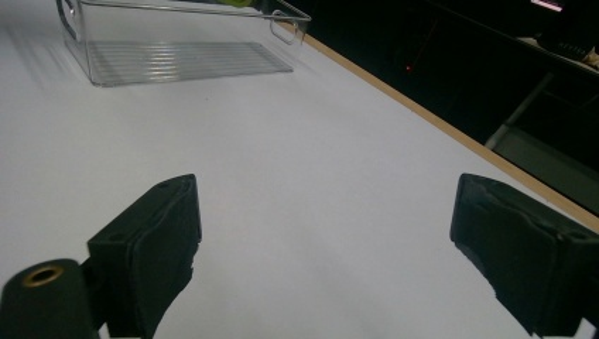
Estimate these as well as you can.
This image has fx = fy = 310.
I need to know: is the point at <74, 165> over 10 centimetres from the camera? yes
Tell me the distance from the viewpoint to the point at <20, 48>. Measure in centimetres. 28.4
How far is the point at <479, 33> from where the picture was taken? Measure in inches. 37.5
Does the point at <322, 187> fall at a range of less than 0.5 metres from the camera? yes
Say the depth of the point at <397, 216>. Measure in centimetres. 26.2
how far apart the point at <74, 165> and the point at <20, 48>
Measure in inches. 6.8
